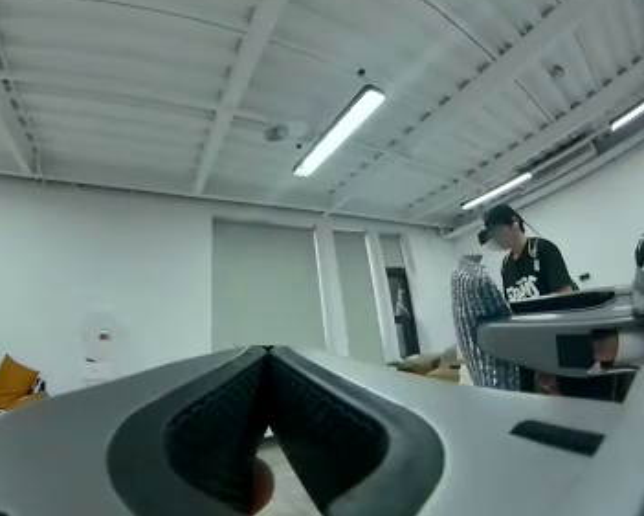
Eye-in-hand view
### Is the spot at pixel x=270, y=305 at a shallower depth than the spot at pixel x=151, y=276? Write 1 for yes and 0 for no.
0

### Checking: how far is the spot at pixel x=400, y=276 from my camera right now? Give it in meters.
4.57

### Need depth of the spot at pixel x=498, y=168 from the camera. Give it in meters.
3.43

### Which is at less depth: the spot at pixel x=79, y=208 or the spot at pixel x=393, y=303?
spot at pixel x=79, y=208

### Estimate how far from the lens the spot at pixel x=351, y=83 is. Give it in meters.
1.86

